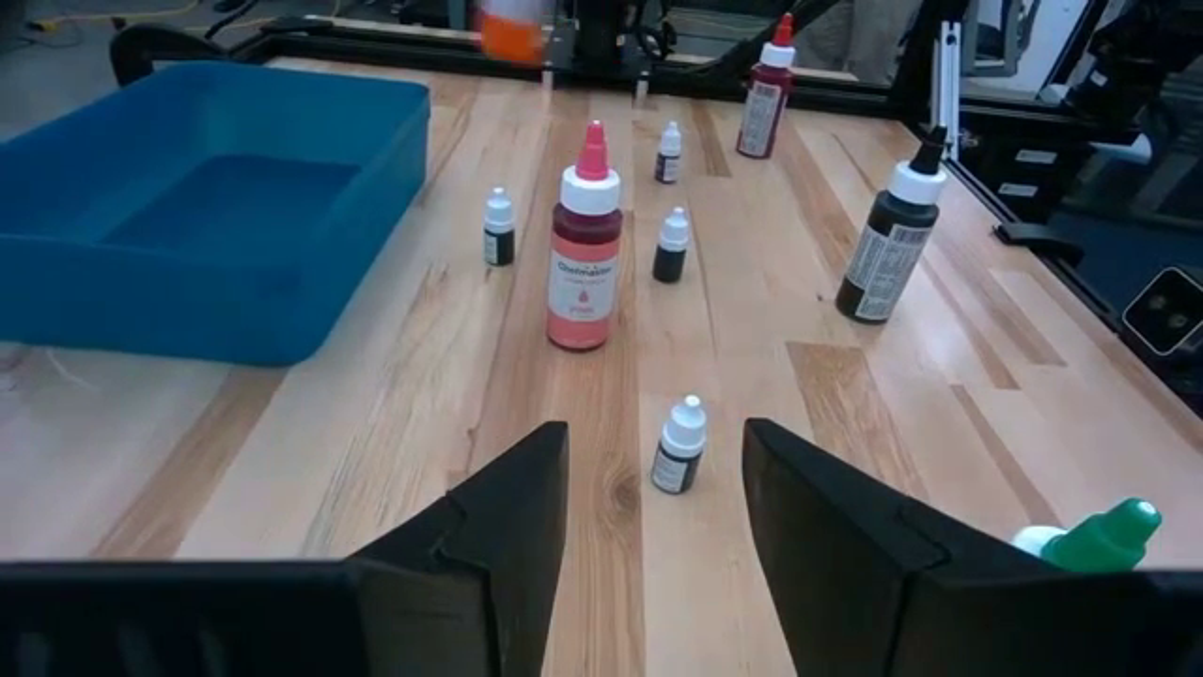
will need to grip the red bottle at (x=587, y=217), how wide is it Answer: 3.2 centimeters.
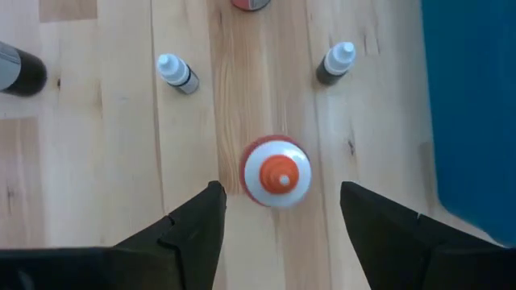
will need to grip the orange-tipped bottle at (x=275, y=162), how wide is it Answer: 2.9 centimeters.
